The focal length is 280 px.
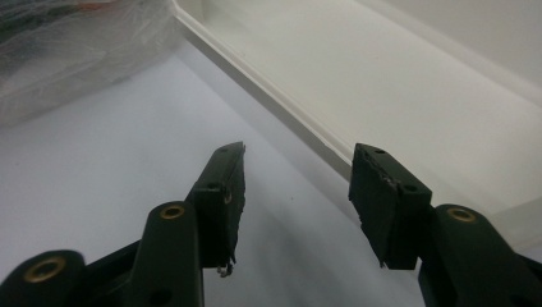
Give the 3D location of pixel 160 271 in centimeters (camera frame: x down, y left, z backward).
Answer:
(2.2, 2.0, -5.1)

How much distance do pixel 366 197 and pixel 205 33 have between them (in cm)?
15.3

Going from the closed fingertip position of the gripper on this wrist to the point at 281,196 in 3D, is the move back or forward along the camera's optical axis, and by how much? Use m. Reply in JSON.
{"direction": "forward", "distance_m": 0.032}

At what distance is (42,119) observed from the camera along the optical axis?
15.6 cm

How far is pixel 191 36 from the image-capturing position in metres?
0.20

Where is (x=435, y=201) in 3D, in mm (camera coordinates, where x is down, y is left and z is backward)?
(27, -92, -154)

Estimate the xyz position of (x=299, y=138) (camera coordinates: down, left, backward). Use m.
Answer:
(-0.009, -0.017, -0.166)

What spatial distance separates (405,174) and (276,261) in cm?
7.5

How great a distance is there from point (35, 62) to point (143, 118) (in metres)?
0.09

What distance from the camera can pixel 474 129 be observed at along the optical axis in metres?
0.19

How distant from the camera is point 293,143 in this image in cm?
16.4

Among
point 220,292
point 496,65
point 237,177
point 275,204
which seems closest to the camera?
point 237,177

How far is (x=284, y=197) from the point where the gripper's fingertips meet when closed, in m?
0.04

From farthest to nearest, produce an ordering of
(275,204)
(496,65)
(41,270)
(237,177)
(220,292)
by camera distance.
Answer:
1. (496,65)
2. (275,204)
3. (220,292)
4. (237,177)
5. (41,270)

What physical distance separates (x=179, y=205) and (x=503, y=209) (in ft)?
0.58

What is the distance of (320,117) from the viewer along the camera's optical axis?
17.9 cm

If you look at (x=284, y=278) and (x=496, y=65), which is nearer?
(x=284, y=278)

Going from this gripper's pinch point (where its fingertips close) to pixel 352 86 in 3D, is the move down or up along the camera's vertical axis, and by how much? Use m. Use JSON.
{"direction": "up", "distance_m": 0.055}

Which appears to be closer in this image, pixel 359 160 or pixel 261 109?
pixel 359 160

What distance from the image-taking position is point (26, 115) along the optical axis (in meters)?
0.16

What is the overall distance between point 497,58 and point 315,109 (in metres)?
0.17

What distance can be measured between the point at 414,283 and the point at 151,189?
13.3 cm

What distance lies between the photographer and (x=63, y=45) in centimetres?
18.9

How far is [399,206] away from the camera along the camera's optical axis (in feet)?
0.23

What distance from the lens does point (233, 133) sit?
0.16m

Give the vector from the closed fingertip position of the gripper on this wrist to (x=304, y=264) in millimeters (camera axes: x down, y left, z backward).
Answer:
(44, -7, -15)
